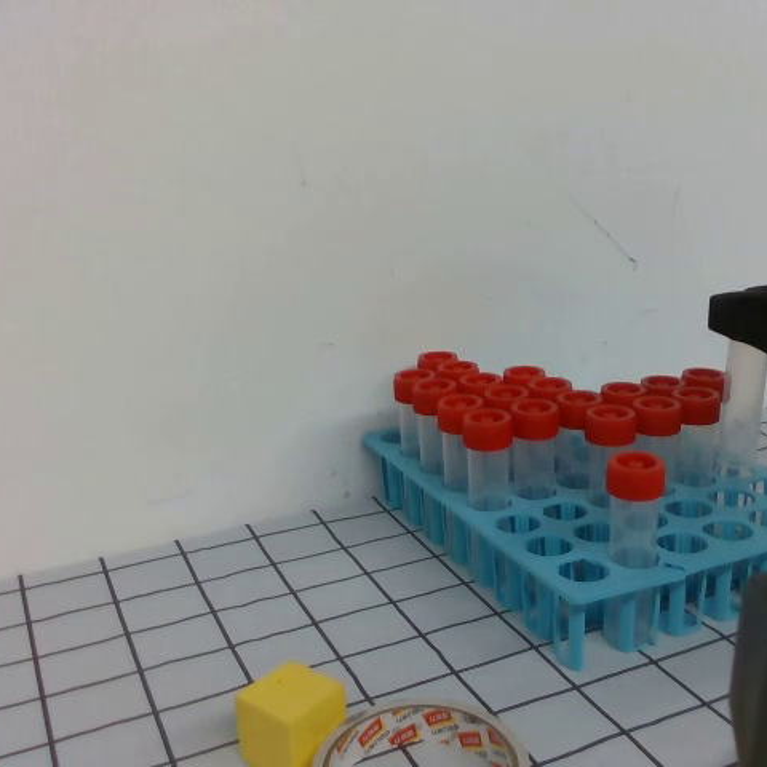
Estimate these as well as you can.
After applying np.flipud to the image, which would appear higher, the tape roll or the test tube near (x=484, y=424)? the tape roll
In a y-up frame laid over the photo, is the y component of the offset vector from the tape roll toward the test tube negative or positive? positive
